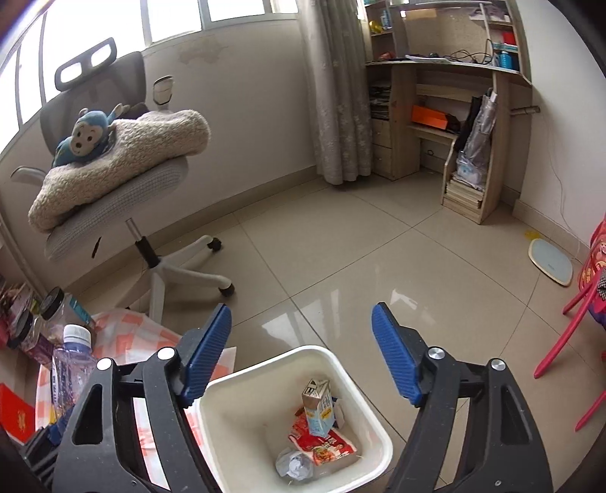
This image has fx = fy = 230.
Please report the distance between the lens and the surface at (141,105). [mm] 562 millimetres
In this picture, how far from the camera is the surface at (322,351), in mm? 317 millimetres
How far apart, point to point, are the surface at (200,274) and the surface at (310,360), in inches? 22.3 inches
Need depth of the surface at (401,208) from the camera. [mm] 1061 millimetres
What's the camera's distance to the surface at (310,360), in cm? 33.0 centimetres
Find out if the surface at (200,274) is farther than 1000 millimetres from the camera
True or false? False
